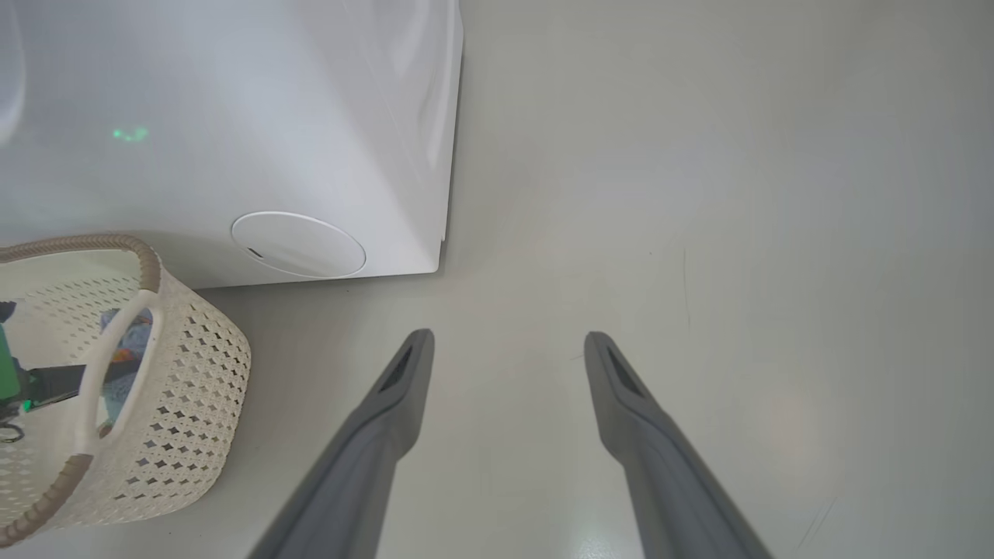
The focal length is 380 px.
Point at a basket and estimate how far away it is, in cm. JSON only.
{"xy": [81, 478], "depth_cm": 20.0}
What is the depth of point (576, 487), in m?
0.262
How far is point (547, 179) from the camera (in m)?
0.404
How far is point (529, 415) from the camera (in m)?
0.292
